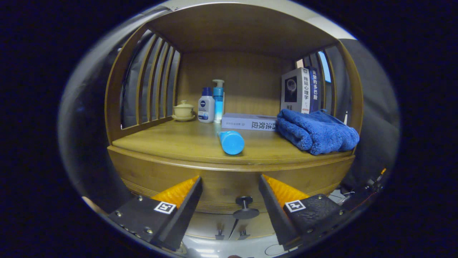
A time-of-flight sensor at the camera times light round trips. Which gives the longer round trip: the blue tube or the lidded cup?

The lidded cup.

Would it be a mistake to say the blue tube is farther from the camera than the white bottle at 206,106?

Yes.

